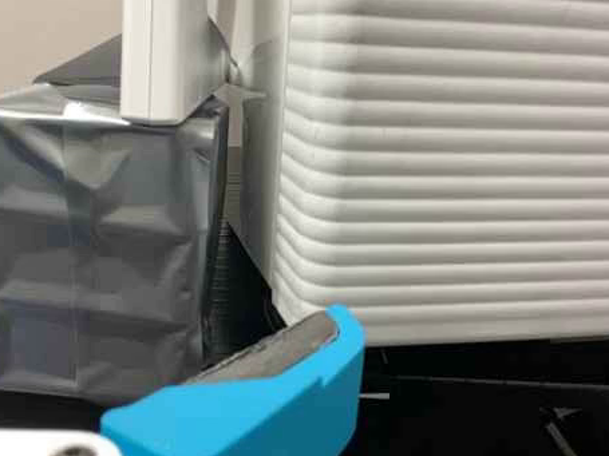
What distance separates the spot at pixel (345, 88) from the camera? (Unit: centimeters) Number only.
17.7
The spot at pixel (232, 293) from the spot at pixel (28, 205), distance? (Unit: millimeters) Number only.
138
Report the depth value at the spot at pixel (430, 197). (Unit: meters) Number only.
0.191
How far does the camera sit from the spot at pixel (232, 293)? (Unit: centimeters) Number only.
31.6
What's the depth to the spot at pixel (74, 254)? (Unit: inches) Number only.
8.1
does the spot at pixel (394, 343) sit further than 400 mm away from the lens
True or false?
false
